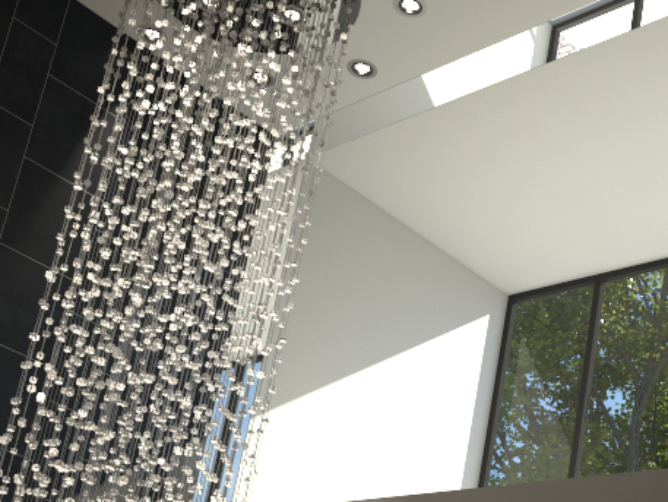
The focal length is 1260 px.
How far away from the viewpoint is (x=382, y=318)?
9.35 metres

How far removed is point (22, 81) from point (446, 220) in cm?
332

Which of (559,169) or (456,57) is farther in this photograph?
(559,169)

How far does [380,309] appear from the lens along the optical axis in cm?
936

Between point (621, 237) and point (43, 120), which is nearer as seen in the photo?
point (43, 120)

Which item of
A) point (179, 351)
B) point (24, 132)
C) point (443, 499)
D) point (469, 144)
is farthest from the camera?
point (469, 144)

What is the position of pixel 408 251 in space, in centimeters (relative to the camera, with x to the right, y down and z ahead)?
(57, 2, 970)

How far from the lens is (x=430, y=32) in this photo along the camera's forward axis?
7666 mm

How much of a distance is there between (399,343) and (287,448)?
143cm

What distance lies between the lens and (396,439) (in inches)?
362

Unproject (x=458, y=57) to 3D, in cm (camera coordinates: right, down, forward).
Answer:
(75, -112, 782)

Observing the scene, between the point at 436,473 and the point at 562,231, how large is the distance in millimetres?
2013

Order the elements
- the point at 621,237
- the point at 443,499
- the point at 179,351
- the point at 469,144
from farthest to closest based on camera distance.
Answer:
1. the point at 621,237
2. the point at 469,144
3. the point at 443,499
4. the point at 179,351

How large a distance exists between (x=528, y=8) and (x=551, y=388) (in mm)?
3395

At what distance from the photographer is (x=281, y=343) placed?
6.77 metres

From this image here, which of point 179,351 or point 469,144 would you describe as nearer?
point 179,351

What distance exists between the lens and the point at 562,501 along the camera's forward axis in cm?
607

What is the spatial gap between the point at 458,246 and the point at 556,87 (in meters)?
2.26

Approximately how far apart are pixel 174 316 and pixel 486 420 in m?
3.93

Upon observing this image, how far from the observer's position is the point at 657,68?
7520 millimetres

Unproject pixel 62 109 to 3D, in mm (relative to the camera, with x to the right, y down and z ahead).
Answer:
(-1606, -808, 7827)

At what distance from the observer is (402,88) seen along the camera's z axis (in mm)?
8202

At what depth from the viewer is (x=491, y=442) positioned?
9.84 m
